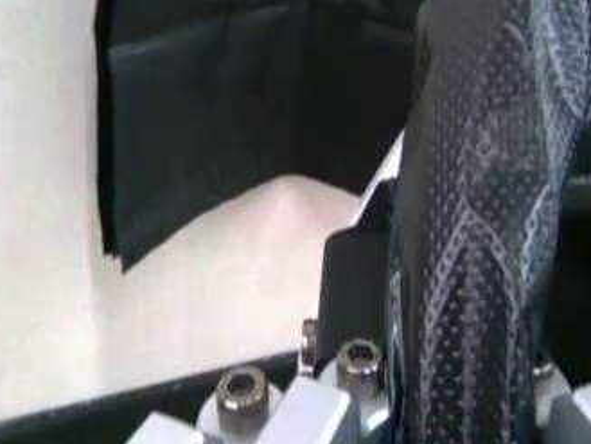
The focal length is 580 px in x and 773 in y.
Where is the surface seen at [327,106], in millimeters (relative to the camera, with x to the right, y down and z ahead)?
(27, -68, 459)

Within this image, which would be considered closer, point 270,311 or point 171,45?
point 171,45

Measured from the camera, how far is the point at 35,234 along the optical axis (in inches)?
16.68

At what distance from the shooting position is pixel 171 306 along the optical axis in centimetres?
50.7

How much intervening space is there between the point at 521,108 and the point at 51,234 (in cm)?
40.5

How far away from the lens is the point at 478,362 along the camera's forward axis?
0.263 feet

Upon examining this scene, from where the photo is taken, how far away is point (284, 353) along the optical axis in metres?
0.597

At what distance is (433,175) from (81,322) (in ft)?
1.435

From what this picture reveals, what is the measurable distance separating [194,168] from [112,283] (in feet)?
0.404

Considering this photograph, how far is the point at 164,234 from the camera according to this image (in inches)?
15.71

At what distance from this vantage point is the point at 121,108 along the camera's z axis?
0.339 meters

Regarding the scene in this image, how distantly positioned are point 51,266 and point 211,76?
169mm

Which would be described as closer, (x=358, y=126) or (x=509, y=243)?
(x=509, y=243)

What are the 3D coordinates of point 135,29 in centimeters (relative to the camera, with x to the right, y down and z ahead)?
(-8.5, -7.8, 32.4)

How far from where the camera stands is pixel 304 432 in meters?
0.078

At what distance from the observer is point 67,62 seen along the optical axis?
0.380 meters

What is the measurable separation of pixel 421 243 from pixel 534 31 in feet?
0.092

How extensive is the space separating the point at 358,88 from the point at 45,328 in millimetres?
275

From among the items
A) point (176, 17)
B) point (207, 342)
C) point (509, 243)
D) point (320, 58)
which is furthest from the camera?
point (207, 342)

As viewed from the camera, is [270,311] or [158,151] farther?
[270,311]

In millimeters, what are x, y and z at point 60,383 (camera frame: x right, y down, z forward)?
(-189, 98, 493)

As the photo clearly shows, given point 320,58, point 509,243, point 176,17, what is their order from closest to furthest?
point 509,243, point 176,17, point 320,58

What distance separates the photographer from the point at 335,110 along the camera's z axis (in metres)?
0.462
